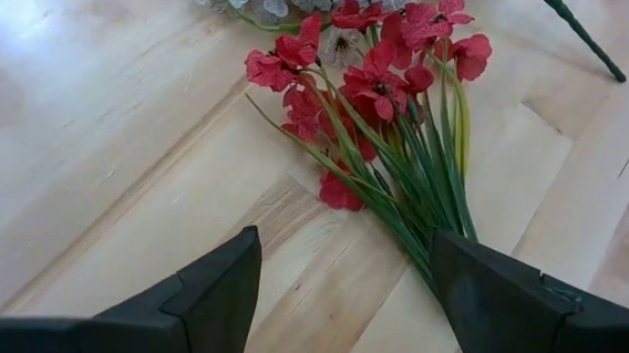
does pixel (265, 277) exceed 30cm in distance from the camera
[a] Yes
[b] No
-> [b] No
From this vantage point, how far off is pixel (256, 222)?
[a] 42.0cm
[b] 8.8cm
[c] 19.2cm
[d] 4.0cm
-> [c] 19.2cm
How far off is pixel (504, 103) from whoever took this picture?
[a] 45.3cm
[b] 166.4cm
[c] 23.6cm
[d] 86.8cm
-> [c] 23.6cm
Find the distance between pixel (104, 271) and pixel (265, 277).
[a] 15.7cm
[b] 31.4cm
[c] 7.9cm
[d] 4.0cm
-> [c] 7.9cm
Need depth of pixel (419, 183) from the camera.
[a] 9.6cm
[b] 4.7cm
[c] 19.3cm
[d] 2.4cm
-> [c] 19.3cm
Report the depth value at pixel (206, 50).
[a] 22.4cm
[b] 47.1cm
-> [a] 22.4cm
